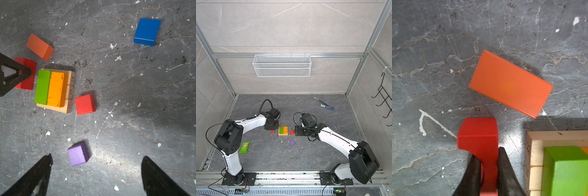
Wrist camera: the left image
From the image, the width of the orange bar seen at column 56, row 89 is estimated at 32mm.
The real width of the red cube seen at column 84, row 104 is roughly 33mm.
The purple cube seen at column 78, row 153 measures 34mm across.
The camera is separated from the purple cube seen at column 78, row 153 by 190mm.
Of the orange bar seen at column 56, row 89 and the blue cube seen at column 147, row 31, the one farther from the camera is the orange bar.
The width across the blue cube seen at column 147, row 31 works out to 30mm.
